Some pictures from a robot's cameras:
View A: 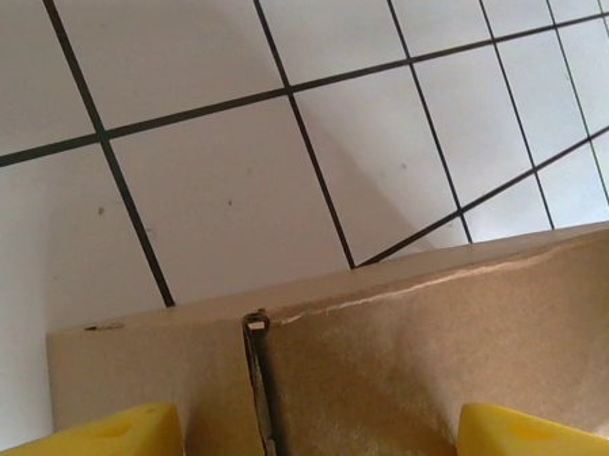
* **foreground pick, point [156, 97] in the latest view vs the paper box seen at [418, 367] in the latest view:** The paper box seen at [418, 367] in the latest view
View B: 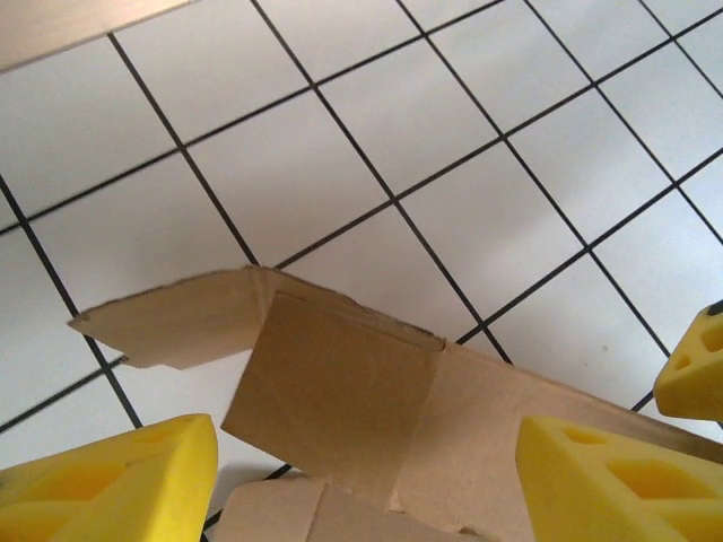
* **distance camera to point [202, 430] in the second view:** 8.6 centimeters
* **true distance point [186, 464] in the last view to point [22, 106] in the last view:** 29.8 centimeters
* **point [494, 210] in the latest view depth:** 30.8 centimeters
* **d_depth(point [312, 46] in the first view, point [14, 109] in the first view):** 9.0 centimeters
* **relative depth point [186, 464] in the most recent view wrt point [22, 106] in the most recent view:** -19.5 centimeters
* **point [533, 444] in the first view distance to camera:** 7.4 centimeters
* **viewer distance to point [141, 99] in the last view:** 28.8 centimeters
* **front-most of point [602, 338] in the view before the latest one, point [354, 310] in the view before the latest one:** Point [354, 310] in the view before the latest one
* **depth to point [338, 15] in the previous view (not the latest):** 30.3 centimeters
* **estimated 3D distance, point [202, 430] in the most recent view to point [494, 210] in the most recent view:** 26.4 centimeters
